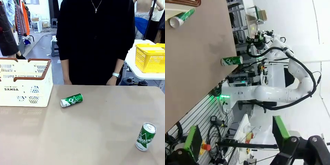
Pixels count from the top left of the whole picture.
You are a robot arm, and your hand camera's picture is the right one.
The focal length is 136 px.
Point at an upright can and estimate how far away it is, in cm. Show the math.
Location: (232, 60)
Opposite edges: (220, 62), (242, 59)
Span in the image = sqrt((242 - 220)**2 + (62 - 59)**2) = 22 px
Actual span ~ 14.4 cm
Distance from the camera = focal length * actual span / span in the image = 136 * 14.4 / 22 = 89.0 cm
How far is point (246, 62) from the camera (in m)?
2.726
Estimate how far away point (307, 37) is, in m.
3.096
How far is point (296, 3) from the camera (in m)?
2.821
